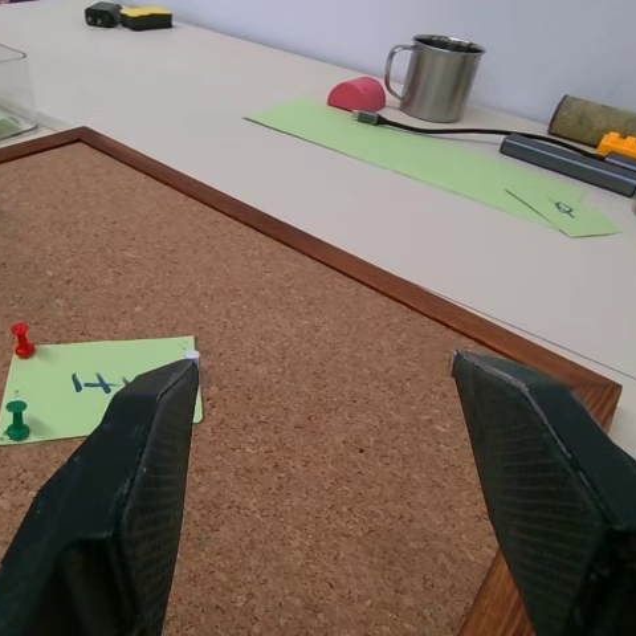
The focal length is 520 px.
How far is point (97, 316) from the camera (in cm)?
24.2
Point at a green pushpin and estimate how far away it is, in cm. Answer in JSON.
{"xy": [16, 431], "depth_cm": 18.4}
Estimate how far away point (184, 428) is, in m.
0.092
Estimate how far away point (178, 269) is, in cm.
27.8
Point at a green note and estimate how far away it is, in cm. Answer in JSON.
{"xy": [497, 182], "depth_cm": 44.3}
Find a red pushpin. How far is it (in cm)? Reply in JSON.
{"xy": [25, 350], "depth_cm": 21.7}
